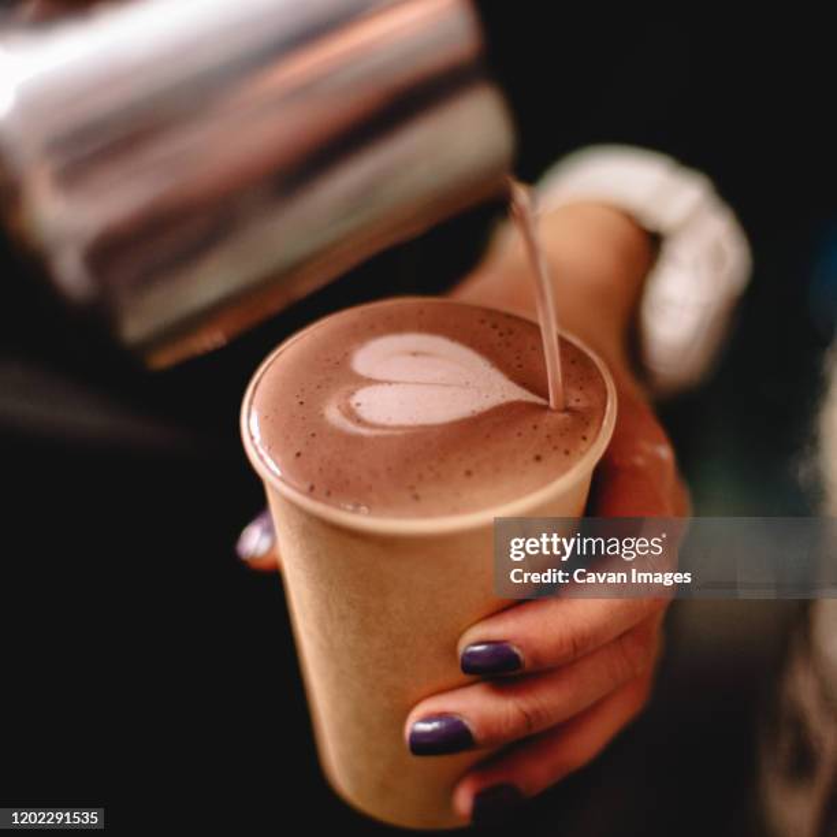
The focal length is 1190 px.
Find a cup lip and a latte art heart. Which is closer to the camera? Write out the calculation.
Cup lip: at (439, 520), depth ~ 25.1 cm
Latte art heart: at (421, 384), depth ~ 28.3 cm
Comparison: 25.1 < 28.3
Answer: cup lip
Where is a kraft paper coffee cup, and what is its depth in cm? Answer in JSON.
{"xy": [393, 622], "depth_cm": 27.0}
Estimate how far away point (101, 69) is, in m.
0.21
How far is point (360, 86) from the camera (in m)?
0.22
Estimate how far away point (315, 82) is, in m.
0.22
